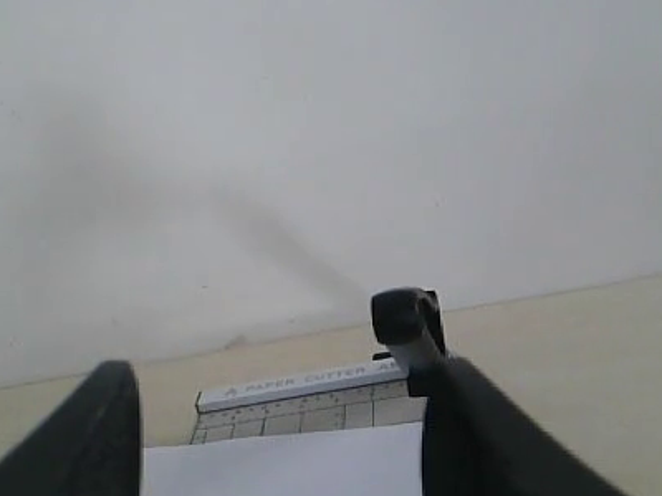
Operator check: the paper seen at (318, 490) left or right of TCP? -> right
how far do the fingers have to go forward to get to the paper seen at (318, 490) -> 30.2cm
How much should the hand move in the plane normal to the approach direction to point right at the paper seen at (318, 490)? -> right 2.4cm, then down 26.8cm
